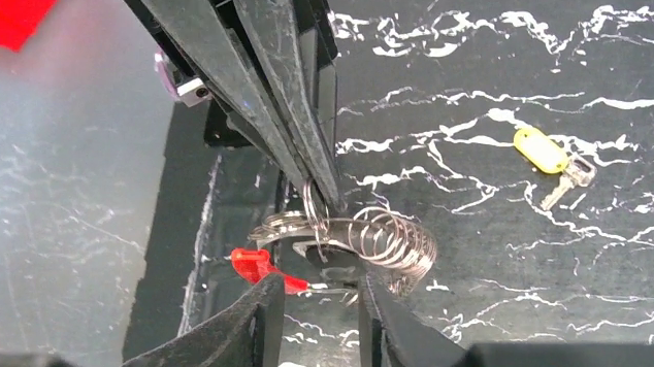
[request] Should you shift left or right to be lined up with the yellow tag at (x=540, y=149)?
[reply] Right.
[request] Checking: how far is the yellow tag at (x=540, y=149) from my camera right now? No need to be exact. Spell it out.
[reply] Thirty-six centimetres.
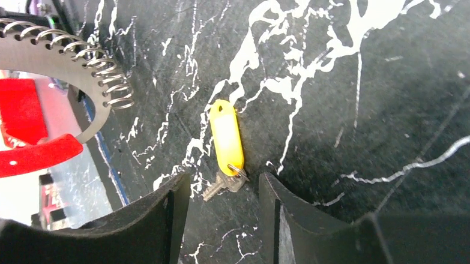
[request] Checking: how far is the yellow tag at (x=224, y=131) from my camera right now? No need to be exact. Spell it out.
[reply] Sixteen centimetres.
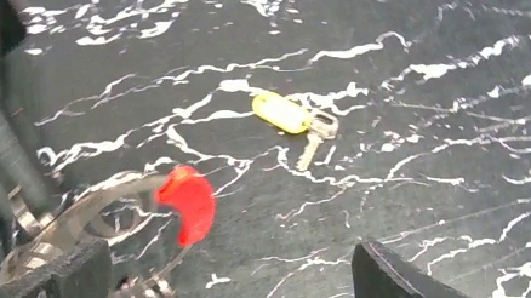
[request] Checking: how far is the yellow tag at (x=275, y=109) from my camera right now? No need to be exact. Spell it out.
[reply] Forty-one centimetres.
